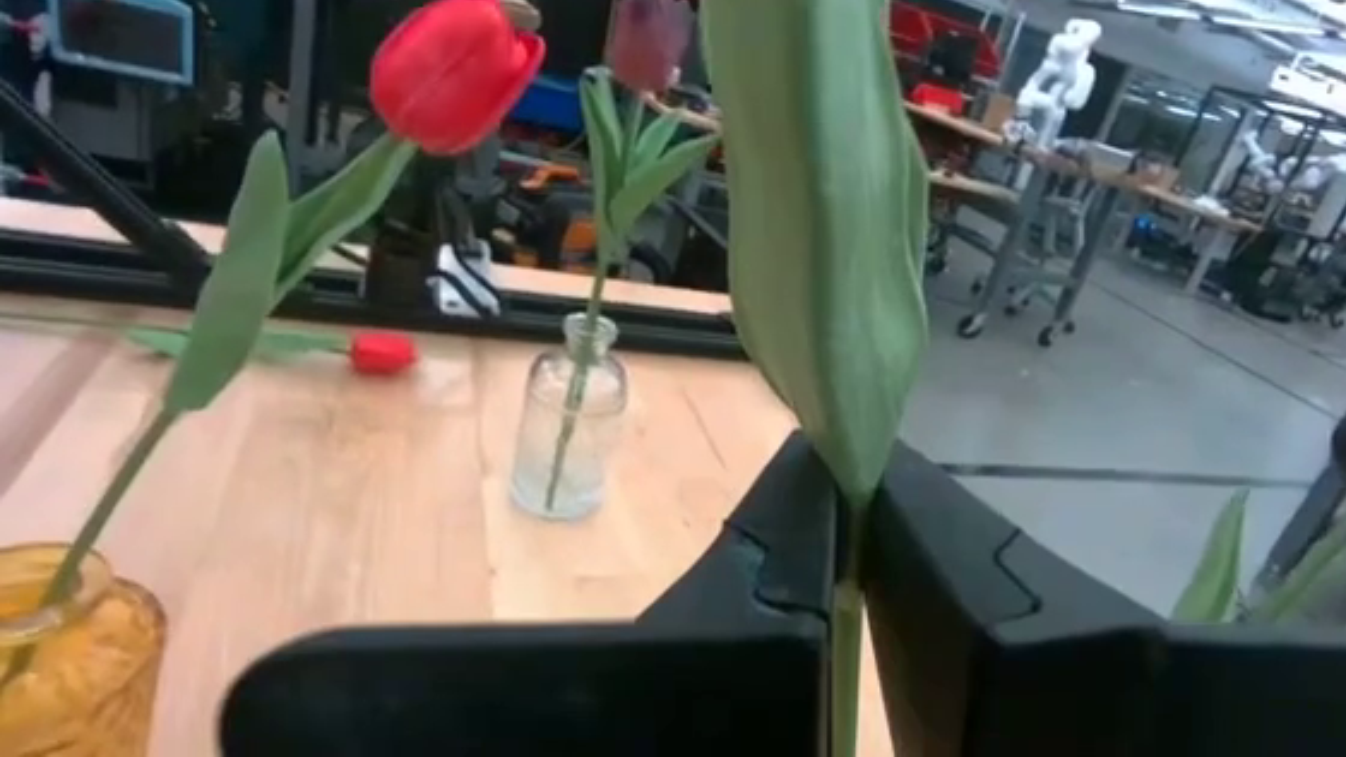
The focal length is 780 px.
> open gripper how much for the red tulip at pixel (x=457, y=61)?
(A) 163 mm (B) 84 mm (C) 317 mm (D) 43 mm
(D)
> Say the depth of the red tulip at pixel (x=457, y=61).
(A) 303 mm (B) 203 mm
(B)
